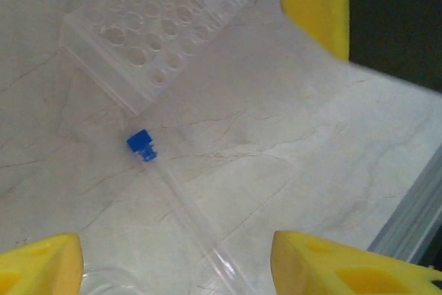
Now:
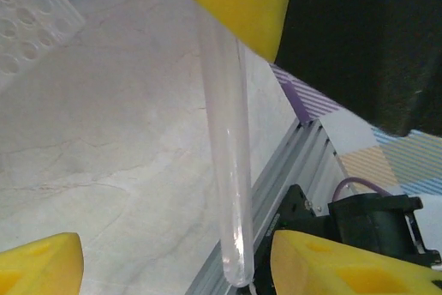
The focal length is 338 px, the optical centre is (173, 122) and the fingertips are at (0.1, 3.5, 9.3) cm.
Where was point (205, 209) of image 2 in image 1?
[370, 186]
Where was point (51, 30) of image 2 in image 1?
[219, 12]
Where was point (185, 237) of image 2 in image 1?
[350, 213]
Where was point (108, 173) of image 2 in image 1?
[271, 145]
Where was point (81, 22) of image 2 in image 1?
[244, 2]
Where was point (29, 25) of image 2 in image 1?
[201, 9]
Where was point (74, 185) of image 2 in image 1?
[243, 155]
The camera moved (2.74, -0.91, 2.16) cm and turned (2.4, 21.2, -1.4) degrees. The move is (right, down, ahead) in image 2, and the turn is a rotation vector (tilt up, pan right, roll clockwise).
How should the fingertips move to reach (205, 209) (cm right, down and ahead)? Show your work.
Match in image 1: (370, 186)
Lens distortion: small, but the parallax is too slight for a reliable depth
Depth by eye ≈ 34.1 cm
Right of the camera = (x − centre x) × depth ÷ focal length = (205 − 173) × 34.1 ÷ 338 = 3.2 cm
Down from the camera = (y − centre y) × depth ÷ focal length = (209 − 122) × 34.1 ÷ 338 = 8.8 cm
From the fingertips = (right, down, depth) − fingertips = (3.2, 8.8, 34.1) − (0.1, 3.5, 9.3) = (3.1, 5.3, 24.8) cm
Between the fingers? no
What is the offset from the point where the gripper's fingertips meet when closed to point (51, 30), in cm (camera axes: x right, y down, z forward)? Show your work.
Match in image 1: (219, 12)
Lens distortion: small
With the camera's turn undone = (219, 12) rotated by (-2.4, -21.2, 1.4) degrees = (95, 25)
Shift in x = 95 − 51 = 44 px
Pixels from centre = 95 − 173 = -78 px
Depth = (focal length × move right − pixels from centre × move ahead) ÷ shift = (338 × 2.74 − (-78) × 2.16) ÷ 44 = (926.12 − (-168.48)) ÷ 44 = 1094.6 ÷ 44 = 24.9 cm
Right of the camera = (x − centre x) × depth ÷ focal length = (51 − 173) × 24.9 ÷ 338 = -9.0 cm
Down from the camera = (y − centre y) × depth ÷ focal length = (30 − 122) × 24.9 ÷ 338 = -6.8 cm
From the fingertips = (right, down, depth) − fingertips = (-9.0, -6.8, 24.9) − (0.1, 3.5, 9.3) = (-9.1, -10.3, 15.6) cm
Between the fingers? no
